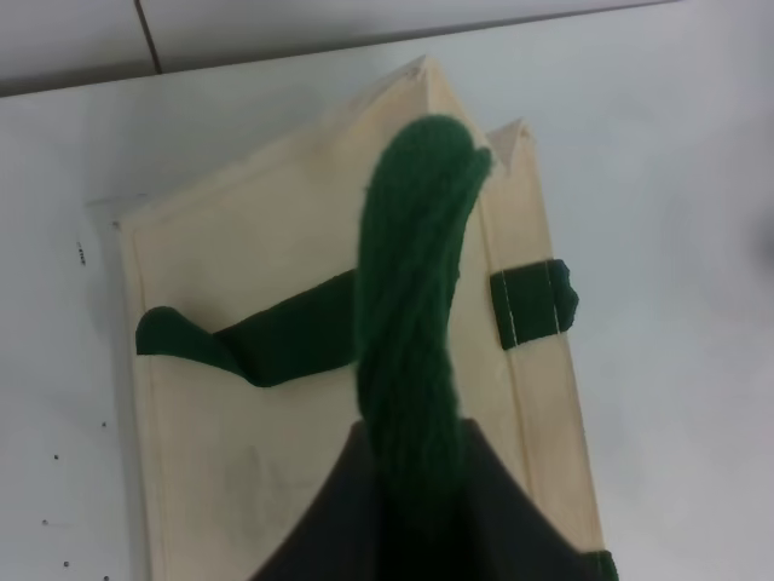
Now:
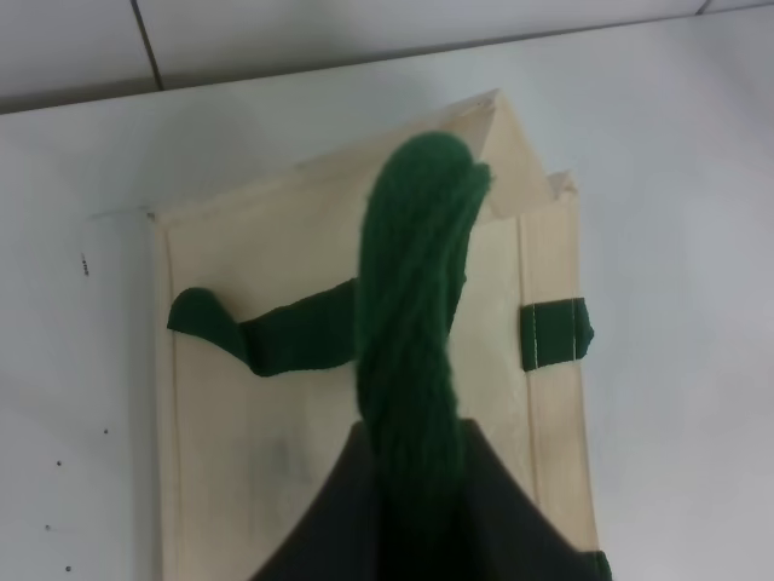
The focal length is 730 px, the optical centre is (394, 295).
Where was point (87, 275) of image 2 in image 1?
[83, 264]
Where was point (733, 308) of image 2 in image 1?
[747, 300]
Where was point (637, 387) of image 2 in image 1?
[648, 382]
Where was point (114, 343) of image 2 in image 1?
[111, 335]
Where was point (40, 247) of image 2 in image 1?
[35, 236]
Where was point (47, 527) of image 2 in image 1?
[44, 521]
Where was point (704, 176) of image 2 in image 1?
[719, 163]
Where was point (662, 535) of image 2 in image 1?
[671, 533]
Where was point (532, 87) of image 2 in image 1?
[542, 71]
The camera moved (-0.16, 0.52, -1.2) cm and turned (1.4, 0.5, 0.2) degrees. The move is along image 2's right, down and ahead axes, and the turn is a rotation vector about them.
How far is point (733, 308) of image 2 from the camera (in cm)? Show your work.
Match in image 1: (747, 300)
Lens distortion: small
With the camera's turn undone = (747, 300) rotated by (-1.4, -0.5, -0.2) degrees = (739, 317)
Disparity in y = 317 − 308 = 9 px, too small to triangulate
Depth by eye ≈ 47.0 cm
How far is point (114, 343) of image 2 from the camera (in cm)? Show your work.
Match in image 1: (111, 335)
Lens distortion: small
With the camera's turn undone = (111, 335) rotated by (-1.4, -0.5, -0.2) degrees = (103, 354)
Disparity in x = 103 − 114 = -11 px
Pixels from centre = 103 − 394 = -291 px
Depth = (focal length × move right − pixels from centre × move ahead) ÷ disparity = (730 × (-0.16) − (-291) × (-1.2)) ÷ (-11) = (-116.8 − 349.2) ÷ (-11) = -466 ÷ (-11) = 42.4 cm
